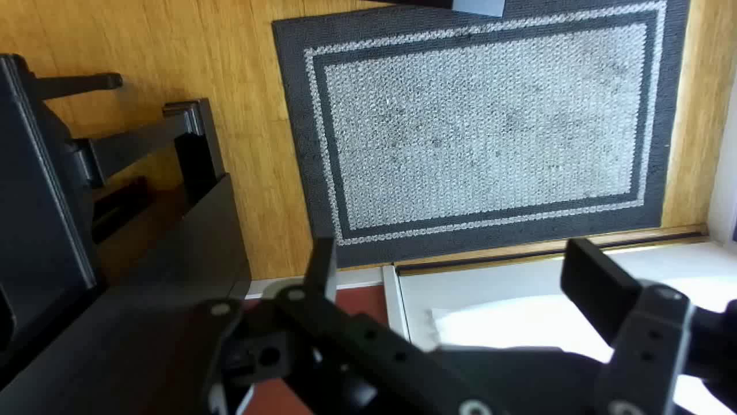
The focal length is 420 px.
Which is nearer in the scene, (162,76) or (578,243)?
(578,243)

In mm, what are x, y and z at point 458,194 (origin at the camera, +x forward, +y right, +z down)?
(1430, 300, -51)

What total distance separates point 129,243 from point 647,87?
4.924 ft

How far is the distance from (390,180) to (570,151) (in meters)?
0.602

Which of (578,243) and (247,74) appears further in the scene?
(247,74)

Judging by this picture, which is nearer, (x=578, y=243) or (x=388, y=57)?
(x=578, y=243)

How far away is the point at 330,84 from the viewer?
129.0 centimetres

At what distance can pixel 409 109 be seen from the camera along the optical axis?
132.4cm

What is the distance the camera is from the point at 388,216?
145.5 cm

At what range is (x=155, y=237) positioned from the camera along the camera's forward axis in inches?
33.85

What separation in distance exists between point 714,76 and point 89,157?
1725 mm

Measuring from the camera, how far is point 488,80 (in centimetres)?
130.0

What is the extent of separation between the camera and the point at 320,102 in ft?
4.293

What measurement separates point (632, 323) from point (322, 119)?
1.283 m

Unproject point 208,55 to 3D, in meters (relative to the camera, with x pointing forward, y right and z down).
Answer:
(1.252, -0.478, -0.458)

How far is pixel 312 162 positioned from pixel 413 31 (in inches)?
19.83

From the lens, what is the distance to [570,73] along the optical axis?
130.0 centimetres

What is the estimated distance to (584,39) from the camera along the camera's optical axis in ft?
4.154

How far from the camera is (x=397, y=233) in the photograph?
1481 millimetres

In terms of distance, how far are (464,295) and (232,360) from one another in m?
1.384

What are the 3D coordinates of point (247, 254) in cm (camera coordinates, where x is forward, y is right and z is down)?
(148.2, -43.0, 15.7)
